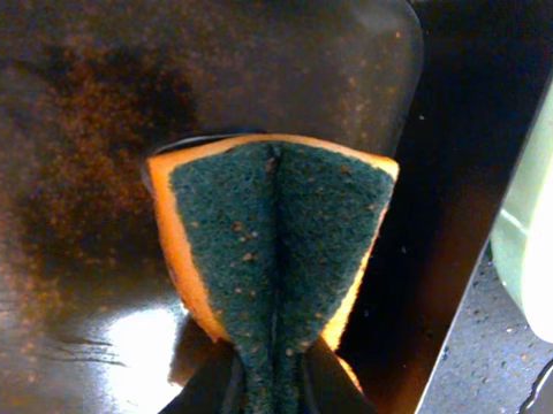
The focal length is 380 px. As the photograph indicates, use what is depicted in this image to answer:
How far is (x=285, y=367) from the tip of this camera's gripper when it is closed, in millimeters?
18

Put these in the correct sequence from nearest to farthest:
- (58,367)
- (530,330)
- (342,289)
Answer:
1. (342,289)
2. (58,367)
3. (530,330)

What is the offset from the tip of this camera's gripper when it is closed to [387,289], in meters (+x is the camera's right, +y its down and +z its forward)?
(0.037, -0.009, 0.019)

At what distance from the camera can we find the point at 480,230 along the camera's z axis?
3.58 inches

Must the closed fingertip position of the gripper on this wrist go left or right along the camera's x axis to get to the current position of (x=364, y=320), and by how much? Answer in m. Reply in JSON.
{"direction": "right", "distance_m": 0.031}

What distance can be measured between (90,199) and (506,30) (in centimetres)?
11.0

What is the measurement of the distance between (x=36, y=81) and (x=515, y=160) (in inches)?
4.35

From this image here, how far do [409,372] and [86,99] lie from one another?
0.109m

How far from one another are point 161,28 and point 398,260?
0.090 metres

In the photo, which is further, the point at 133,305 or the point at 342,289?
the point at 133,305

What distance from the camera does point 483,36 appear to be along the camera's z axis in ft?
0.313

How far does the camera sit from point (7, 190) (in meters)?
0.086

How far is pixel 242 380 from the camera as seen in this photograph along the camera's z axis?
73 mm

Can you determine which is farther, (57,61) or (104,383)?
(104,383)

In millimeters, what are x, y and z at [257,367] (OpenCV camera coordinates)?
(-4, 33, 76)

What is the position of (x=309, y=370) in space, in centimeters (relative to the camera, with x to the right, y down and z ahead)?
(0.6, 3.0, 6.9)

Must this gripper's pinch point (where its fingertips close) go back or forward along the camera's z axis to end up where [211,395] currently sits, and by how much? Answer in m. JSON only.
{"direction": "back", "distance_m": 0.036}

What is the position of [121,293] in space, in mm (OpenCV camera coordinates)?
(-43, 24, 102)

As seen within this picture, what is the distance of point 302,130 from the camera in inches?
4.24

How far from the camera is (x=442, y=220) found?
10.1 centimetres

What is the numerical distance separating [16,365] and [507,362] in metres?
0.200

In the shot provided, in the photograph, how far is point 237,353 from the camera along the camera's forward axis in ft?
0.250

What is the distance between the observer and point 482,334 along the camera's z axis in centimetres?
16.5

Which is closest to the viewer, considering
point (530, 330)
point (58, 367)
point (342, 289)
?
point (342, 289)

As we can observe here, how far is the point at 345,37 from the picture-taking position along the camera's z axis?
0.341ft

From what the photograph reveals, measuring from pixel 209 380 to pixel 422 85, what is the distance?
99mm

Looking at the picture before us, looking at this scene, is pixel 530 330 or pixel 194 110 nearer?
pixel 194 110
